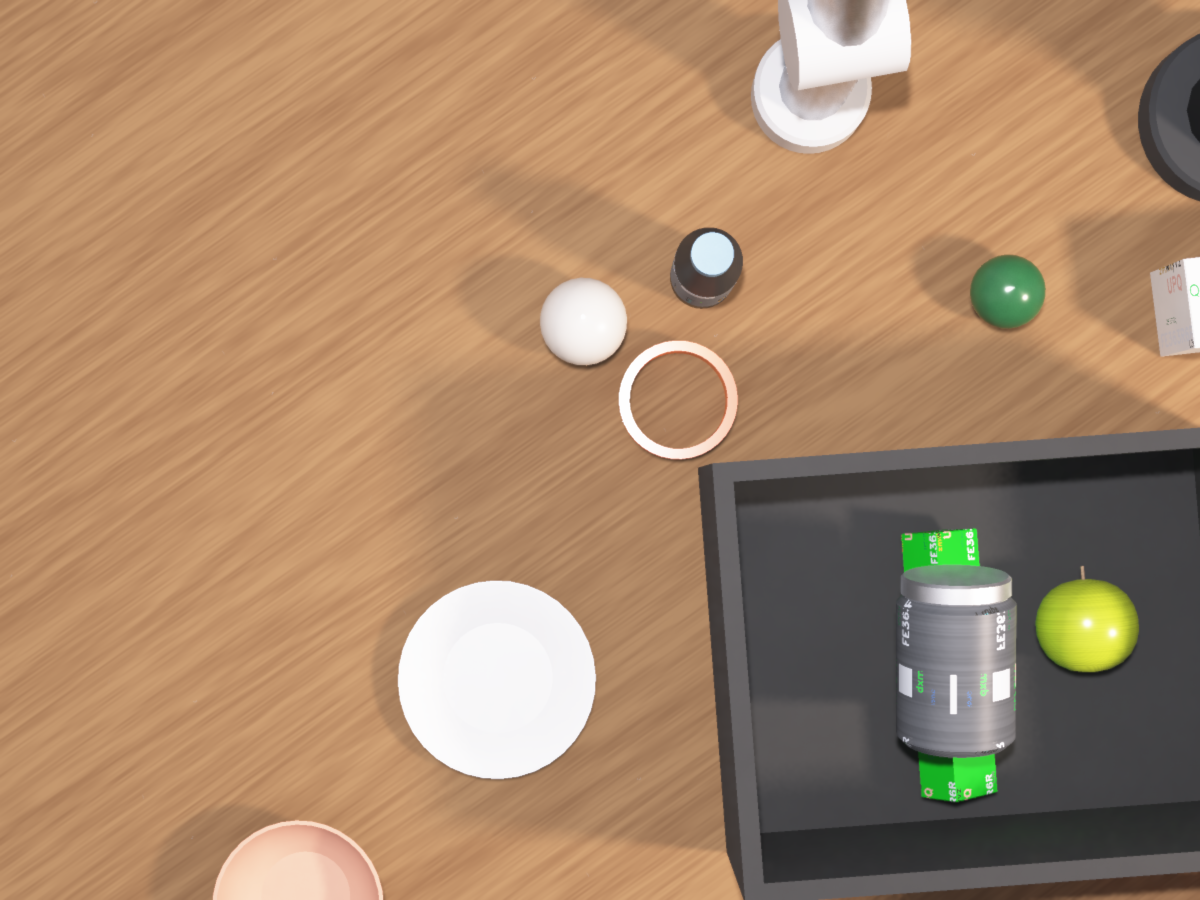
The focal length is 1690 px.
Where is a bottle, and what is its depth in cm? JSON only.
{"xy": [706, 267], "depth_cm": 119.7}
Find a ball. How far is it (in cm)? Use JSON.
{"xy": [1007, 291], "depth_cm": 126.9}
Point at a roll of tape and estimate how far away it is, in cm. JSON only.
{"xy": [697, 353], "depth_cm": 129.9}
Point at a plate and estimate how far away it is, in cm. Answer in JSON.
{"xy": [496, 679], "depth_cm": 131.2}
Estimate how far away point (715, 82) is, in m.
1.33
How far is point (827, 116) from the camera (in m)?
1.29
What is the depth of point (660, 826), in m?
1.31
